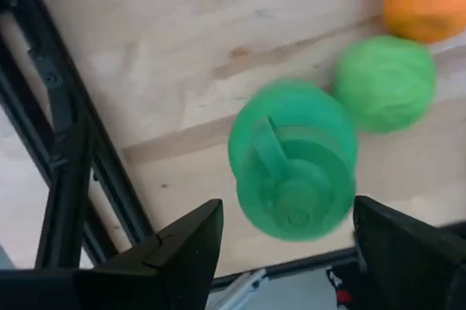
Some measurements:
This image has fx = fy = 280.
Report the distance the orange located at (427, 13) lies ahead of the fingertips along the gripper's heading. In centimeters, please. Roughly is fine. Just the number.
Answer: 11
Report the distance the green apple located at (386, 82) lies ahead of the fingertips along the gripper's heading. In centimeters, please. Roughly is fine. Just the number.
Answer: 11
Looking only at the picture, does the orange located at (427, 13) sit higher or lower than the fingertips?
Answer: Higher
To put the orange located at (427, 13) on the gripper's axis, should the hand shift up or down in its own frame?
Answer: up
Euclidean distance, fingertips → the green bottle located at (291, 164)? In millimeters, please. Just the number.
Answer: 18
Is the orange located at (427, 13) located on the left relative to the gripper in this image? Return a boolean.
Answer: False
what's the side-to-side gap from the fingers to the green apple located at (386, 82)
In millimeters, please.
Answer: 80 right
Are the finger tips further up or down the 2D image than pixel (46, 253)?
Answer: Up
